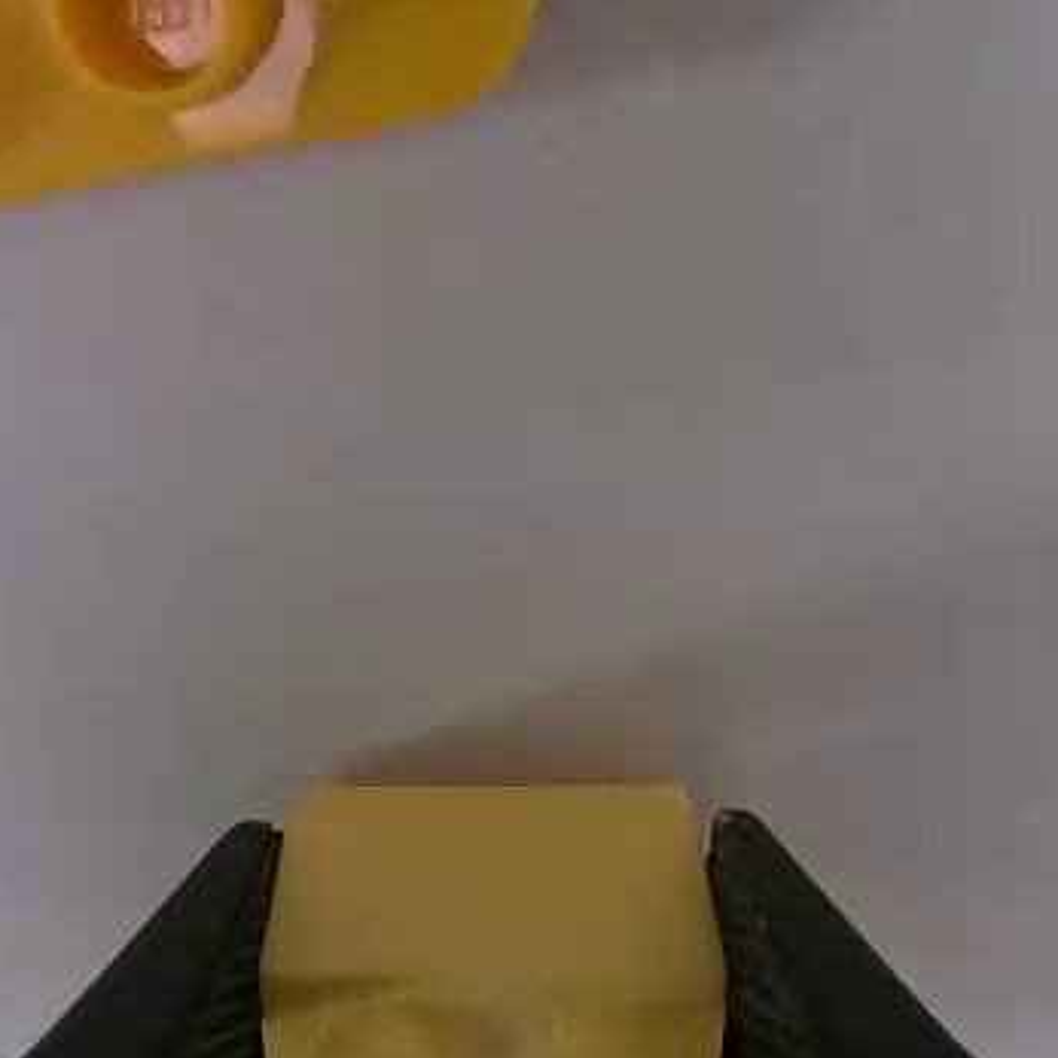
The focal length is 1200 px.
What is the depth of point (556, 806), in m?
0.09
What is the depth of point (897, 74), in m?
0.07
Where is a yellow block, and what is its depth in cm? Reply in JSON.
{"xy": [495, 958], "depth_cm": 7.8}
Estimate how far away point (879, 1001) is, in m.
0.06
